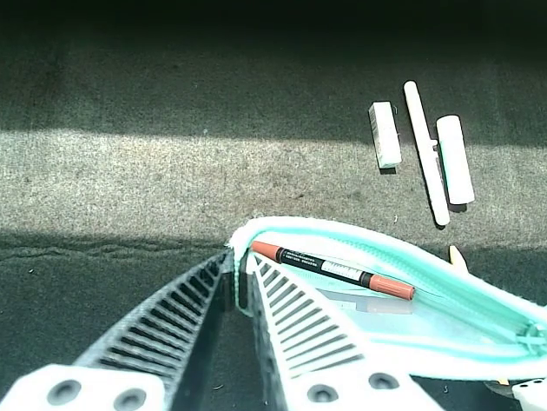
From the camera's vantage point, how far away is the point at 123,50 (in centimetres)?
37.3

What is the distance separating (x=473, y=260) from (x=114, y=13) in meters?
0.400

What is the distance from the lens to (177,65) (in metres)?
0.371

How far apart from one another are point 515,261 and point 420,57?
0.210 m

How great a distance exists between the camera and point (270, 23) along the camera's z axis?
390mm

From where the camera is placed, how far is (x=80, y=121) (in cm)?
35.1

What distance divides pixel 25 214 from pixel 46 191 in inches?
0.95

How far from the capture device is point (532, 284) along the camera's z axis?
0.332m

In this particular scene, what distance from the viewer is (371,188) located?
348 mm

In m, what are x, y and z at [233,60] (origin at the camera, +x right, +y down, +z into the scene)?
(-0.038, -0.138, 0.376)

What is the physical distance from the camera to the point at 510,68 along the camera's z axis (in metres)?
0.391

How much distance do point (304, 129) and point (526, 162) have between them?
210 mm

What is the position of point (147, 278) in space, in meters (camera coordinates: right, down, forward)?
(-0.101, 0.059, 0.316)

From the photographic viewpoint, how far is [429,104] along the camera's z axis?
374 millimetres

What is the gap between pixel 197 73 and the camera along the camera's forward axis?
1.214 ft

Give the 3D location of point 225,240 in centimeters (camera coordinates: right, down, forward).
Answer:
(-4.0, 2.9, 32.8)

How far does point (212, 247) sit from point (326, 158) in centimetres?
12.8

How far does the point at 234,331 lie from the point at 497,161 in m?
0.282
